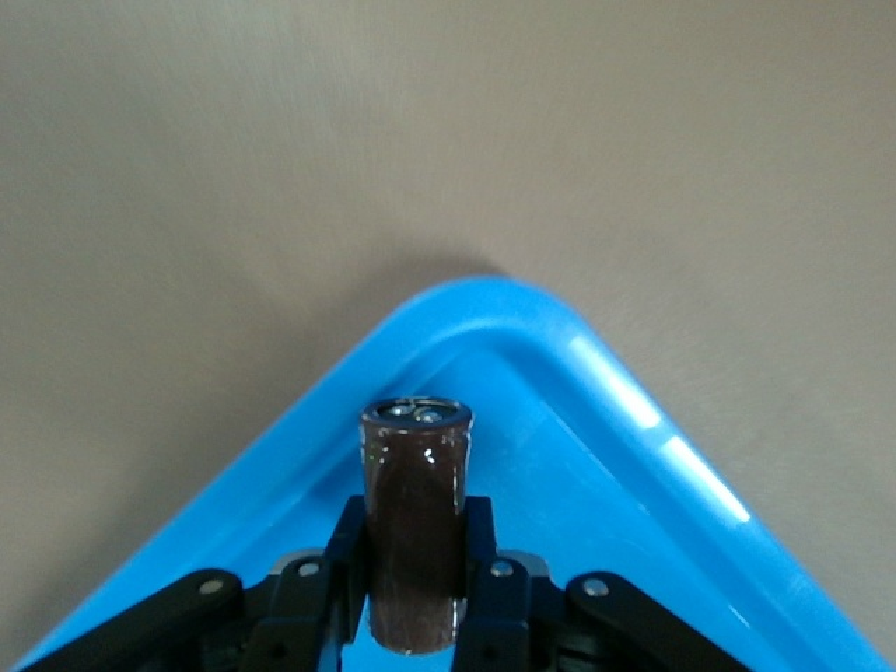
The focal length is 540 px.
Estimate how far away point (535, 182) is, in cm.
16.7
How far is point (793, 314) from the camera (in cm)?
17.5
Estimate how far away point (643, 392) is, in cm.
14.7
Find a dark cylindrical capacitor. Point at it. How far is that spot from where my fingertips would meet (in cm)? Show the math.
Where the fingertips would meet: at (418, 547), depth ≈ 16.4 cm
Dark cylindrical capacitor: at (416, 538), depth ≈ 13.2 cm
Forward = object depth - fingertip depth = 13.2 - 16.4 = -3.2 cm
Right of the fingertips ≈ 0.2 cm
Down from the fingertips ≈ -1.4 cm
Total distance = √(forward² + right² + down²) = √((-3.2)² + 0.2² + (-1.4)²) = 3.5 cm
